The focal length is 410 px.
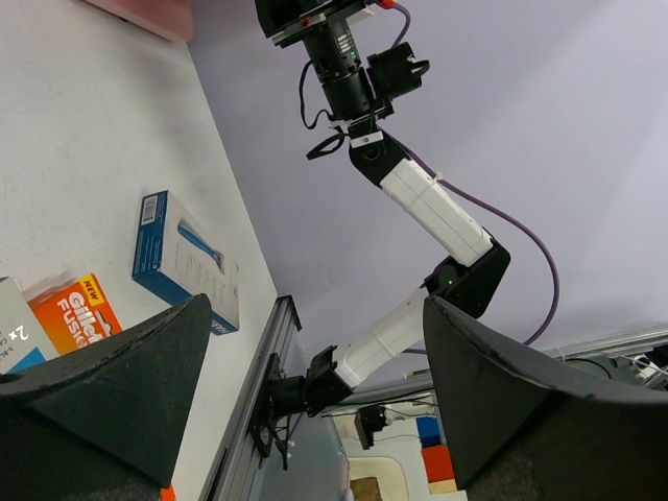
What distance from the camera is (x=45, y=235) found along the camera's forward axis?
33.0 cm

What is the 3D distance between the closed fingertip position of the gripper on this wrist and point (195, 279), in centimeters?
37.4

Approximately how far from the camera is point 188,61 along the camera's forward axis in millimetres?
727

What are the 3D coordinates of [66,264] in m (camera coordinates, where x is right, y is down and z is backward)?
(-0.224, 0.008, -0.343)

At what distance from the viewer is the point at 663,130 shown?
798 mm

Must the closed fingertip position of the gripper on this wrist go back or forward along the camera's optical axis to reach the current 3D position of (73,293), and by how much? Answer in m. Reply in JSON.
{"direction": "forward", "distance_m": 0.162}

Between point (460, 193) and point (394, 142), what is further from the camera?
point (460, 193)

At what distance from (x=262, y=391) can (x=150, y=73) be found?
510mm

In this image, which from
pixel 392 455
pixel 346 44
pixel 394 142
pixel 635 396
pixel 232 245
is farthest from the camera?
pixel 392 455

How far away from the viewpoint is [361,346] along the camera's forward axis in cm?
65.4

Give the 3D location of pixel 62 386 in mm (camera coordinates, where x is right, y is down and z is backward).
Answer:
(-46, 22, -69)

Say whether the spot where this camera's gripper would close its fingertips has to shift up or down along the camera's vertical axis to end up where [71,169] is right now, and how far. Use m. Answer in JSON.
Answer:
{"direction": "up", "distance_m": 0.097}

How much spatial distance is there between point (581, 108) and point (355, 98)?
1.820ft

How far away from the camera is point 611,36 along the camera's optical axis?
745 mm

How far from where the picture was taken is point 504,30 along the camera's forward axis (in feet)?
2.468

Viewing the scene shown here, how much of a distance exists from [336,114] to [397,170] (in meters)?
0.104

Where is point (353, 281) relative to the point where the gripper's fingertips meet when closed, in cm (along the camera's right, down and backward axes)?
(5.5, 4.4, -81.1)

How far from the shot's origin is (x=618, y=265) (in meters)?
0.904

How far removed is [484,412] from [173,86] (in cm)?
68.9

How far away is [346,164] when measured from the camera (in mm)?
863

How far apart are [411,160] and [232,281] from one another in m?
0.303

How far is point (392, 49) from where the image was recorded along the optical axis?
48.3 centimetres

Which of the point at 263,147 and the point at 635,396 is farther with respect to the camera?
the point at 263,147

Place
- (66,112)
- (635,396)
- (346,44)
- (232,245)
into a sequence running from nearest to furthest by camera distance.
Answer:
1. (635,396)
2. (66,112)
3. (346,44)
4. (232,245)

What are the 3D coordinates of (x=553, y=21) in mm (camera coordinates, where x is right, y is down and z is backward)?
(406, -427, -742)

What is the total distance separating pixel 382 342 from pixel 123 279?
0.386 metres

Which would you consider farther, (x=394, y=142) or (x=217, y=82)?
(x=217, y=82)
